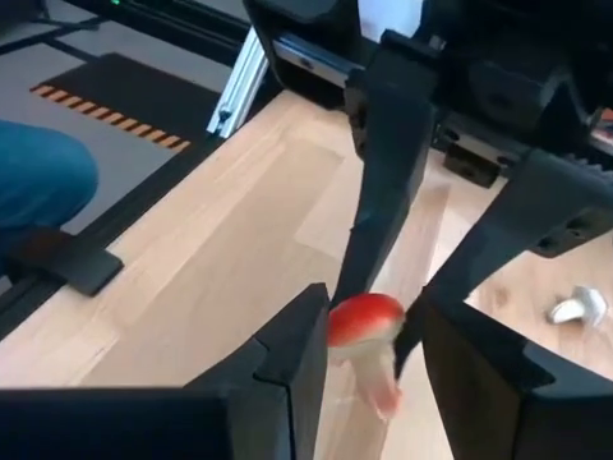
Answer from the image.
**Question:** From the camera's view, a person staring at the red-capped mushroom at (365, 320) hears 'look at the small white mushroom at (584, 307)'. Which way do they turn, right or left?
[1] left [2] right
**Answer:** 2

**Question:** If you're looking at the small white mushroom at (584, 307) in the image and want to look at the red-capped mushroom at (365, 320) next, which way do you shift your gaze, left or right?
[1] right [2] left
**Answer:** 2

